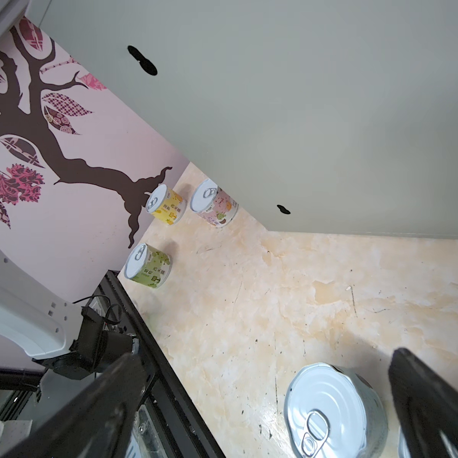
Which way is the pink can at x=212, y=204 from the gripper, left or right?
left

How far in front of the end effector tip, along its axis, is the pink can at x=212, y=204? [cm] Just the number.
37.3

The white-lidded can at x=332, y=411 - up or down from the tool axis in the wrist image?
down

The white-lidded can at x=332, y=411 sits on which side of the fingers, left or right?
right

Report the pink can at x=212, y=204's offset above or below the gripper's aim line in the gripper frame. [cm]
10.5 down

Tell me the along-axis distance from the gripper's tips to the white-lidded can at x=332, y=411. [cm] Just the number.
6.1

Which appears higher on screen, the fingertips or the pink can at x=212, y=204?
the pink can at x=212, y=204

